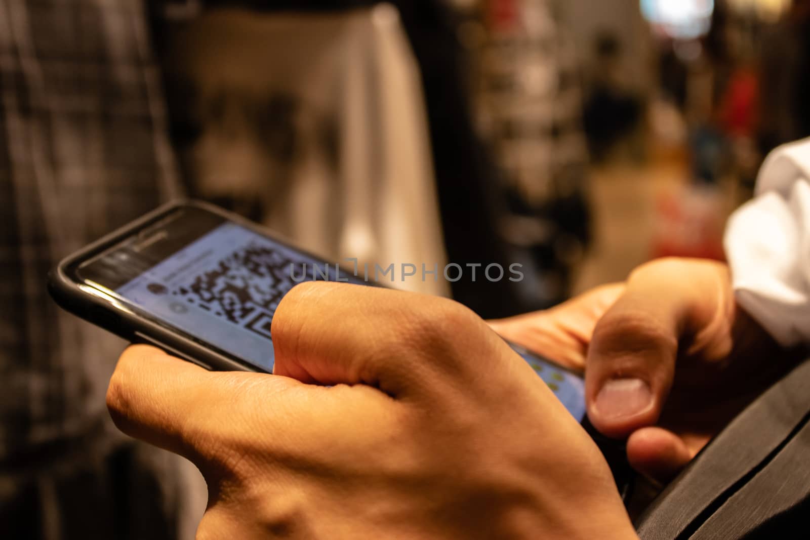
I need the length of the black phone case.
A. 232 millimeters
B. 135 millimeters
B
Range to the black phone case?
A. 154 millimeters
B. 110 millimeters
A
